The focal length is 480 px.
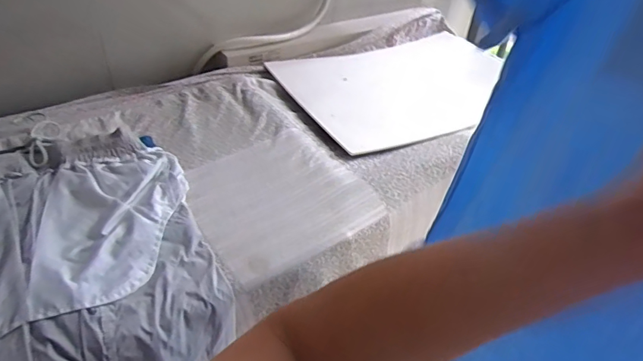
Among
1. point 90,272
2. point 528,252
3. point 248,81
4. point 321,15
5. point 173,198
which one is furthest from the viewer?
point 321,15

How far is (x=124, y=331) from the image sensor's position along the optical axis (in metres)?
0.59

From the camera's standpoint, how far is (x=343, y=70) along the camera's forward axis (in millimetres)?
1181

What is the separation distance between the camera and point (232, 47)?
3.685ft

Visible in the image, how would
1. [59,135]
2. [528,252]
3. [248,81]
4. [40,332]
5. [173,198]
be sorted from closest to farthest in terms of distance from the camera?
[528,252]
[40,332]
[173,198]
[59,135]
[248,81]

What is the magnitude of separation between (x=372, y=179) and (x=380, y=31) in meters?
0.59

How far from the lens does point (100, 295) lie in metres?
0.61

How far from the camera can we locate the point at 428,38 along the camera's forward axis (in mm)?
1361

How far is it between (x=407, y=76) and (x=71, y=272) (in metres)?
0.88

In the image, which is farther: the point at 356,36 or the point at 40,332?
the point at 356,36

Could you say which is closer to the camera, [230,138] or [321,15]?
[230,138]

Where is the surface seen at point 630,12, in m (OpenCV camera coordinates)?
(0.263, -0.143, 0.405)

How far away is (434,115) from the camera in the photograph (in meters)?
1.07

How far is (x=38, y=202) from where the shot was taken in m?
0.72

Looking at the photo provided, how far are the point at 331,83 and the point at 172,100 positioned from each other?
0.36 m

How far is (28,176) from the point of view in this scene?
0.77m

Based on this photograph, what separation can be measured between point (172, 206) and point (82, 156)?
0.19 meters

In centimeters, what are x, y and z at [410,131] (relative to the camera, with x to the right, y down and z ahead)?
(19.2, -10.5, 102.0)

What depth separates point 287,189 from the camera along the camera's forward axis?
2.700 feet

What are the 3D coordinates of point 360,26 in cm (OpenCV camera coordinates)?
(10.4, -41.1, 126.5)

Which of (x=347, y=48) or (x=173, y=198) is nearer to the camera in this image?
(x=173, y=198)

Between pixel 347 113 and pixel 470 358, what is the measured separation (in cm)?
58.9

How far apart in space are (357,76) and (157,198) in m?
0.62
